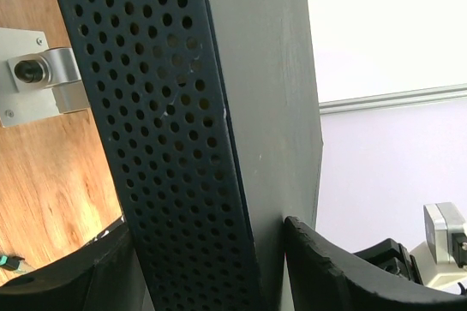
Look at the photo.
how far do I still have to push forward to be even with the metal bracket at pixel column 29, row 70
[A] 88.8cm
[B] 35.0cm
[C] 22.0cm
[D] 55.8cm
[C]
Do we move right or left to line up with the metal bracket at pixel column 29, row 70?
[A] right
[B] left
[B]
